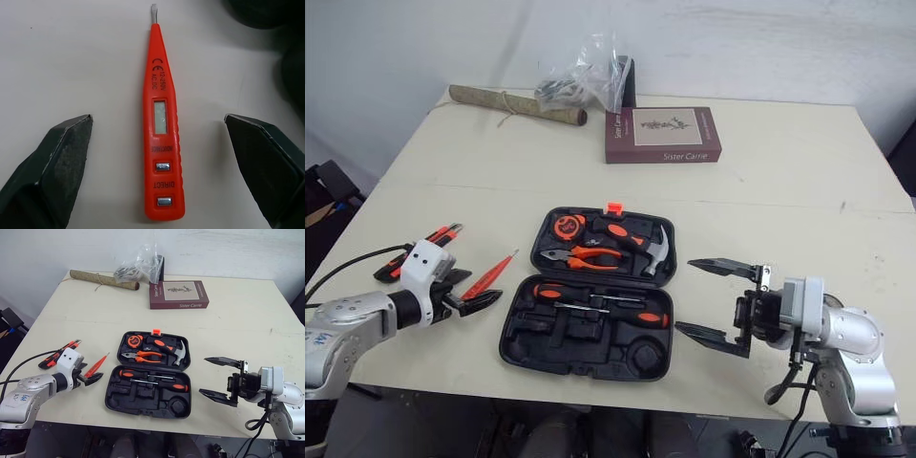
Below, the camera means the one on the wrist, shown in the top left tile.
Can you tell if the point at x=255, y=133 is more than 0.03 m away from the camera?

Yes

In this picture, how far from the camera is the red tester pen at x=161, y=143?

0.089 m

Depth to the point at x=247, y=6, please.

0.117 m

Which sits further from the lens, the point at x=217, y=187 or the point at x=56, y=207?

The point at x=217, y=187

